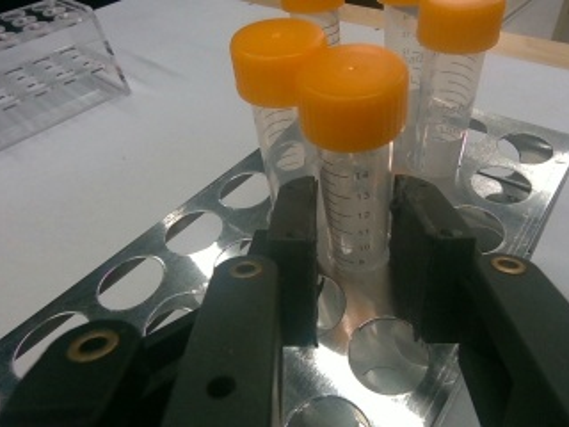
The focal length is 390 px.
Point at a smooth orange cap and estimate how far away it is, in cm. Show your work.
Pixel: (459, 22)
Edge pixels: (418, 26), (500, 26)
Size in pixels = 500 - 418 = 82 px
Actual size ≈ 2.0 cm
Depth = focal length · actual size / size in pixels = 390 · 2.0 / 82 = 9.5 cm
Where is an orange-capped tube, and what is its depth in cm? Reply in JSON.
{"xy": [276, 45], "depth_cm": 7.7}
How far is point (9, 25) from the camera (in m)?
0.30
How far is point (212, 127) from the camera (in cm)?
30.4
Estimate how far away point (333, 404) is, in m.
0.08
